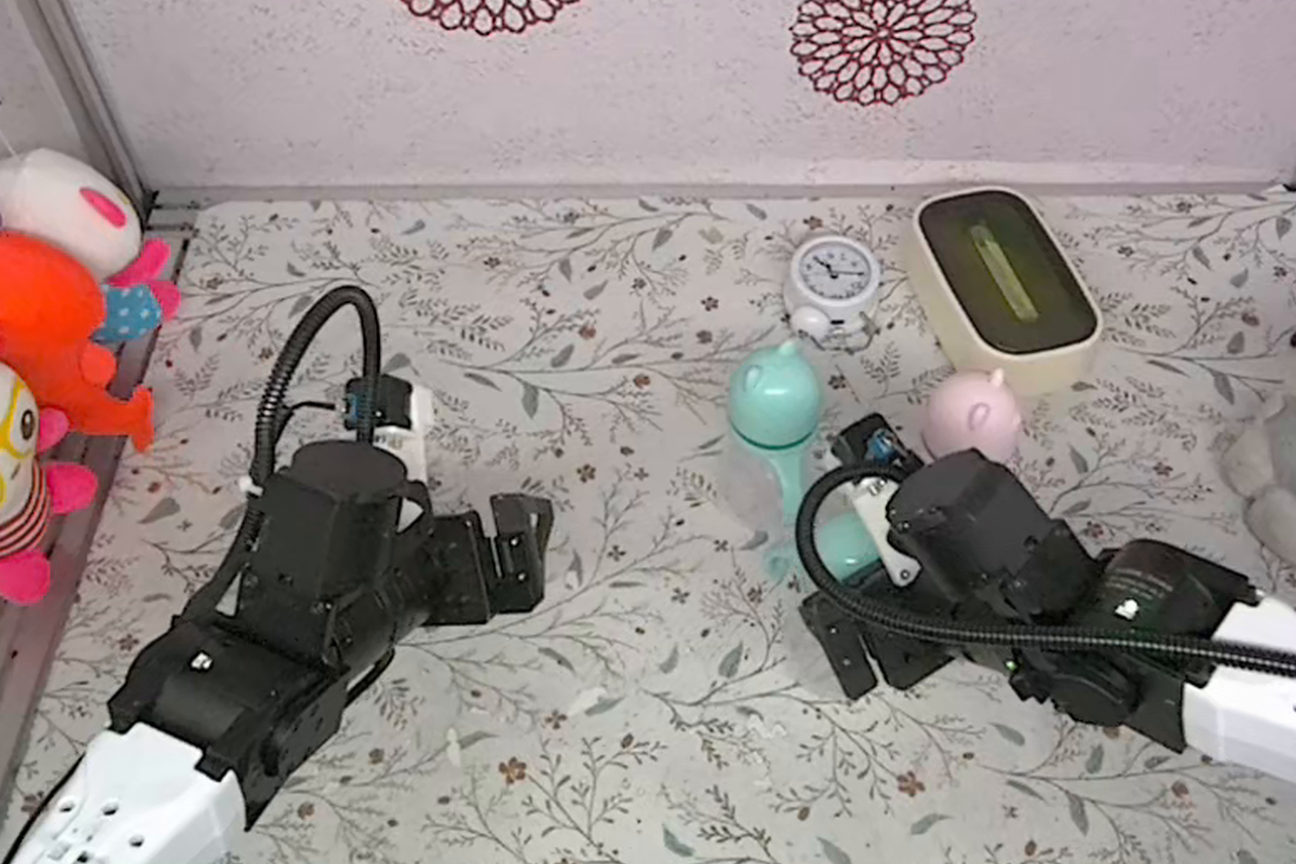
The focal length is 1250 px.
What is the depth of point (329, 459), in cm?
61.5
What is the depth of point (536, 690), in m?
0.92
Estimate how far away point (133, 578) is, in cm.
97.8
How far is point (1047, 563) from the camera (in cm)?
60.3
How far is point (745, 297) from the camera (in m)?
1.16
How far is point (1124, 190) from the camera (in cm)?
125.6
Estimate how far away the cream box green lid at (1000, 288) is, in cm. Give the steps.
Actual size ≈ 15.4 cm
Opposite edges: (910, 288), (1090, 288)
Size in pixels = 1090 - 910 = 180 px
Distance from the camera = focal length × actual size / size in pixels = 1250 × 15.4 / 180 = 106.9 cm
